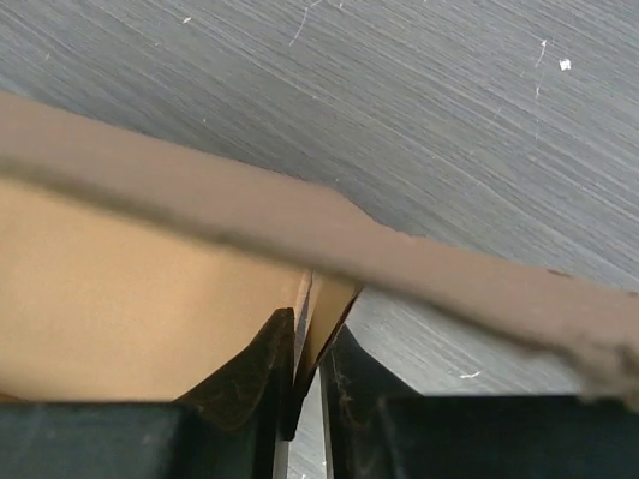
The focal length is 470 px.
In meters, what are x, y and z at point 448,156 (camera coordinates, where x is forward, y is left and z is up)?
(0.315, -0.085, 0.054)

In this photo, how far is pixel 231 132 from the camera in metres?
0.34

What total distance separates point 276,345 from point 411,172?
0.23 m

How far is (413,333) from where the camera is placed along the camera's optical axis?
310mm

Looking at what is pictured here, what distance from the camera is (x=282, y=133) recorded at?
1.083ft

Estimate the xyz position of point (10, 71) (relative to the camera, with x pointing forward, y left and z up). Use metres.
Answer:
(0.359, 0.238, 0.129)

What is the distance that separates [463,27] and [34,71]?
0.32 metres

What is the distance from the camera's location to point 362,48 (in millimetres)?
327

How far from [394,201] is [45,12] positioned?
301 mm

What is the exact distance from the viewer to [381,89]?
32.4 cm

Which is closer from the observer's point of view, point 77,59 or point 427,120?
point 427,120

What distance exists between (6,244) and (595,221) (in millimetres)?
394

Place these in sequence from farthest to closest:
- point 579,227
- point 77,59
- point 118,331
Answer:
1. point 77,59
2. point 118,331
3. point 579,227

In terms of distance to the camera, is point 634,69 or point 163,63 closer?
point 634,69

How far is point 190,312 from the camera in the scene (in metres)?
0.32

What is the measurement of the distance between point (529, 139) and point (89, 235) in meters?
0.30

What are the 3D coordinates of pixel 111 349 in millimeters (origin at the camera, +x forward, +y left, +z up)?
(324, 146, -78)

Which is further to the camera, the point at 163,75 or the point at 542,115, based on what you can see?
the point at 163,75

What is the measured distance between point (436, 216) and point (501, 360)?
0.10 meters

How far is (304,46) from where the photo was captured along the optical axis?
0.33m

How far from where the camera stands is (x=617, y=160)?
30.2 centimetres

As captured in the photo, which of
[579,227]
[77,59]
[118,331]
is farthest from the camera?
[77,59]

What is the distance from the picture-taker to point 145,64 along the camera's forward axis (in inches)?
13.62
